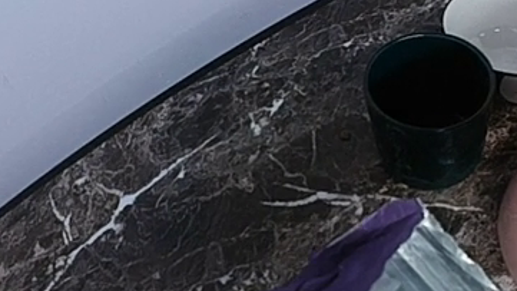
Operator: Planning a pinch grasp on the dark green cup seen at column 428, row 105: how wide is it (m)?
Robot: About 0.08 m.
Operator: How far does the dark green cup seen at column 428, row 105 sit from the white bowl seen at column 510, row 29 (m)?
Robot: About 0.11 m.
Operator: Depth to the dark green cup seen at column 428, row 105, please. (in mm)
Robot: It's roughly 376 mm from the lens.
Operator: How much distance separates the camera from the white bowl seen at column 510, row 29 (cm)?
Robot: 39 cm, roughly.
